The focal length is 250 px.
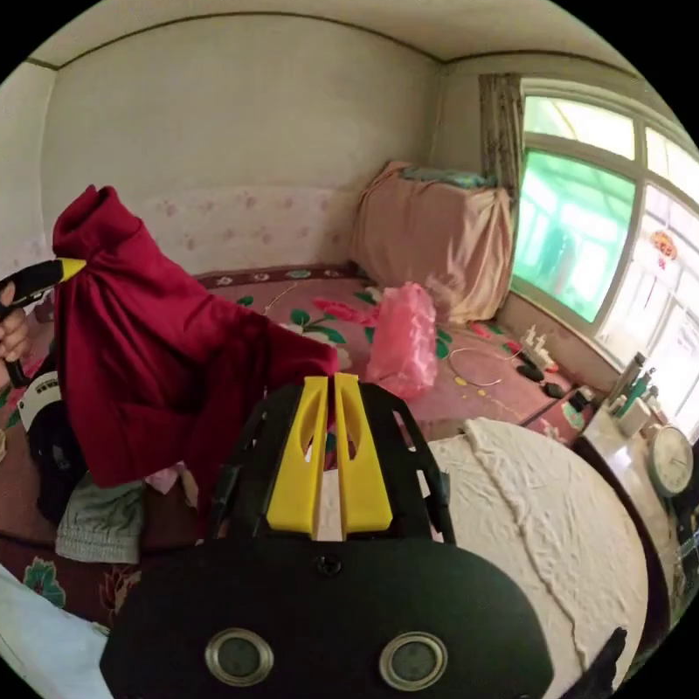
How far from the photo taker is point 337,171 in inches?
51.39

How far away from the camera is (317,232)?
152.8 cm

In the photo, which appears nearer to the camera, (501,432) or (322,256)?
(501,432)

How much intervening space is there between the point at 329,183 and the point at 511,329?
4.635 ft

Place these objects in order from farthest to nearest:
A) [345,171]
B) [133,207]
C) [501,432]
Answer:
[345,171] → [133,207] → [501,432]

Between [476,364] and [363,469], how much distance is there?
1.041 meters

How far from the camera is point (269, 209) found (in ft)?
4.293

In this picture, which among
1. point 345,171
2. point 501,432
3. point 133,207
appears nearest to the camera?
point 501,432

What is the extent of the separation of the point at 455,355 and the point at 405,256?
0.670 meters

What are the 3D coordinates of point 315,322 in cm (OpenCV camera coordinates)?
(-14.7, -11.9, 107.4)

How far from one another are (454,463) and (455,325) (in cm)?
95.9

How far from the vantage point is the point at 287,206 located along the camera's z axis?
1.342 meters

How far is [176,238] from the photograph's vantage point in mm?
1157

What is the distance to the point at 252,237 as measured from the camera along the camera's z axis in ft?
4.493

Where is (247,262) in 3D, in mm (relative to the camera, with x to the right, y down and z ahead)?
(-644, -577, 1454)

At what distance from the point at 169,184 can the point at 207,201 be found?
247 millimetres

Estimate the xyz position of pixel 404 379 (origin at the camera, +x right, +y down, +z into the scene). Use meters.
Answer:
(0.162, 0.085, 0.698)

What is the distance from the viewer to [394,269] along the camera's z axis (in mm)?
1407

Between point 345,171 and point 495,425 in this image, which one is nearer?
point 495,425

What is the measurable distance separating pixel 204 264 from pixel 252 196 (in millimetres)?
511

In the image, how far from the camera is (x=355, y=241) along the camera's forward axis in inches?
63.21

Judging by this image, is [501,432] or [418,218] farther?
[418,218]

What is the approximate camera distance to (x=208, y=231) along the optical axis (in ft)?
4.021
